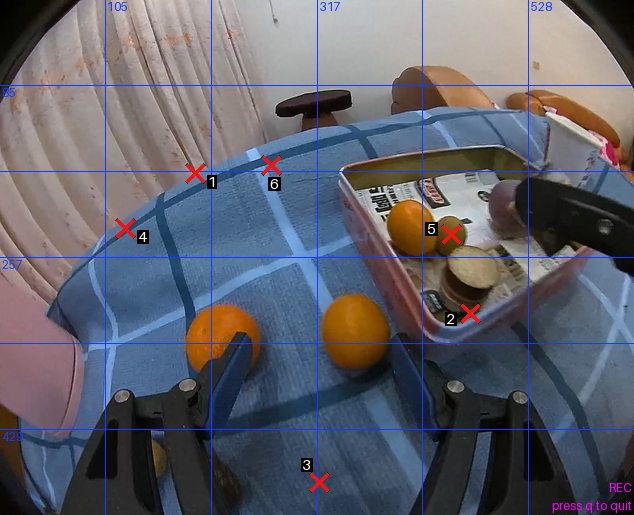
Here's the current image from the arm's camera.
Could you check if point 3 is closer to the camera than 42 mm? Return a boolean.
False
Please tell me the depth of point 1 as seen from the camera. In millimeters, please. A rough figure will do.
1141
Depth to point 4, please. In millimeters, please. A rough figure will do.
188
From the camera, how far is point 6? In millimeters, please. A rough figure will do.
204
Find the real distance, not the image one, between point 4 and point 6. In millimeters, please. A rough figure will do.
165
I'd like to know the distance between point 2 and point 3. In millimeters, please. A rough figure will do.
126
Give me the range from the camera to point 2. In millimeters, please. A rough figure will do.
123
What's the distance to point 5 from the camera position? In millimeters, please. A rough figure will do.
151
